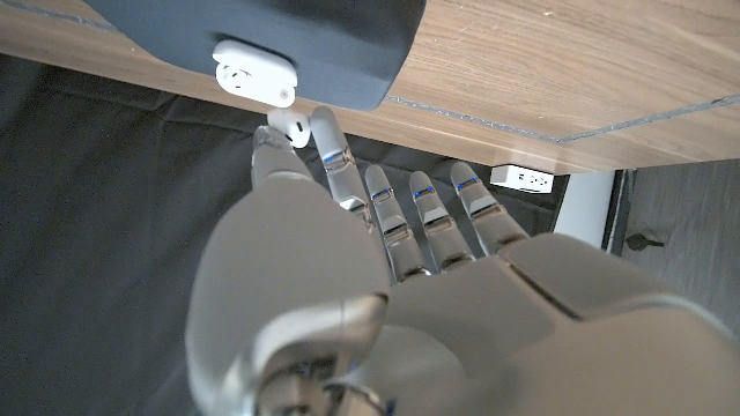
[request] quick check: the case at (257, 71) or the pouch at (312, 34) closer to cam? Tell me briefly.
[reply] The pouch.
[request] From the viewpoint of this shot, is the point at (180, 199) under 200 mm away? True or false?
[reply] false
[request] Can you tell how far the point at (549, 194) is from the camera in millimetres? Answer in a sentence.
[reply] The depth is 846 mm.
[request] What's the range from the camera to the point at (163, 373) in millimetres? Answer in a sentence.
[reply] That's 626 mm.
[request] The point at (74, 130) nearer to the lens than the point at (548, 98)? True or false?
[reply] false
